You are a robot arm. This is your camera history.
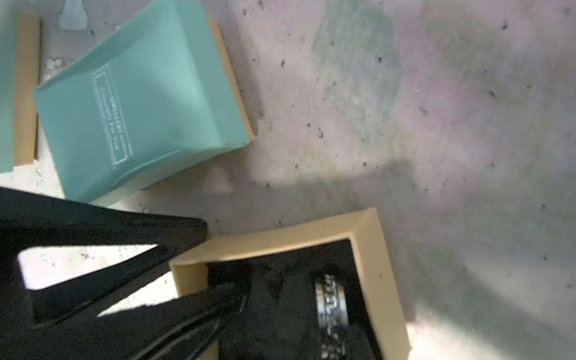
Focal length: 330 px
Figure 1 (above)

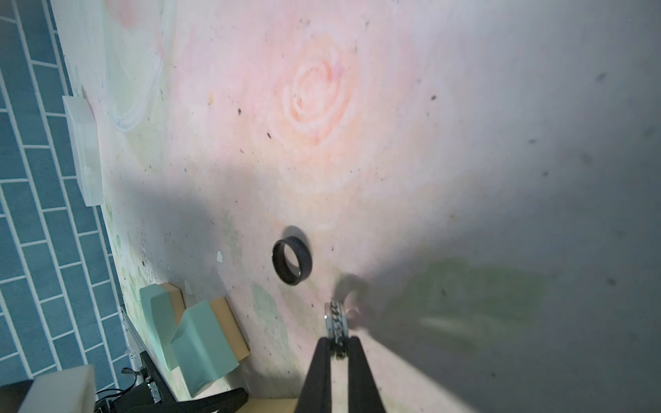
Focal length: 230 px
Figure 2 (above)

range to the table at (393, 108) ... 8 centimeters
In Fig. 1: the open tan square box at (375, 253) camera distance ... 11 centimeters
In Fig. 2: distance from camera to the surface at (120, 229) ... 43 centimeters
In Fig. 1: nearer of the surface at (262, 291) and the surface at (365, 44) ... the surface at (365, 44)
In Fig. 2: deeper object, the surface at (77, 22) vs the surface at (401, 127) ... the surface at (77, 22)
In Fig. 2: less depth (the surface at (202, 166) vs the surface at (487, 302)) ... the surface at (487, 302)
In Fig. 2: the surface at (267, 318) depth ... 16 centimeters
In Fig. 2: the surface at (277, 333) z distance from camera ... 15 centimeters
